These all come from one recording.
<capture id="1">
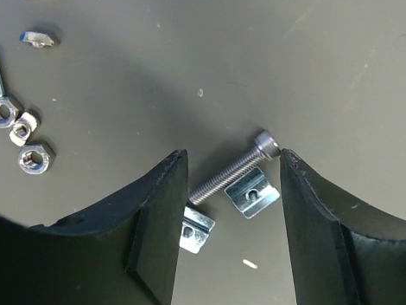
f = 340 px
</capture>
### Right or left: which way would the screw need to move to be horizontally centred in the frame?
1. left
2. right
1.

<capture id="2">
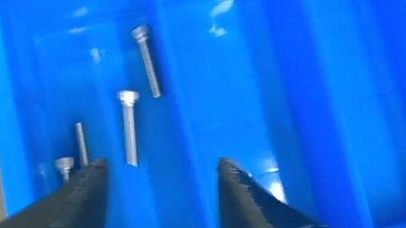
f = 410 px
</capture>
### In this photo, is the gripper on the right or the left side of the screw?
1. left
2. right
2.

